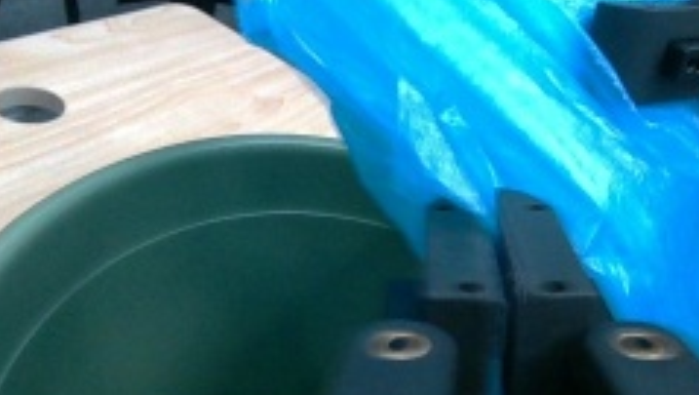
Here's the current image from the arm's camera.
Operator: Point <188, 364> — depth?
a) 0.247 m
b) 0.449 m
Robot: a)
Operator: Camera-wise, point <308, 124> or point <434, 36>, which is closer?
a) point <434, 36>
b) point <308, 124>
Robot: a)
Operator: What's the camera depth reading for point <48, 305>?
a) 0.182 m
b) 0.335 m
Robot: a)
